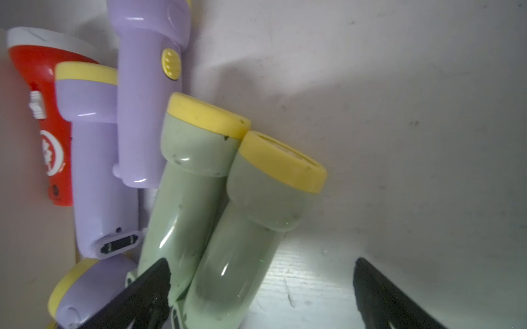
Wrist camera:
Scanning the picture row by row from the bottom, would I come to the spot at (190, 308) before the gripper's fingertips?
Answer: yes
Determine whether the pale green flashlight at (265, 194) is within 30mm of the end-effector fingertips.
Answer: no
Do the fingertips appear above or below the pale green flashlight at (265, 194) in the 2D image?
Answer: below
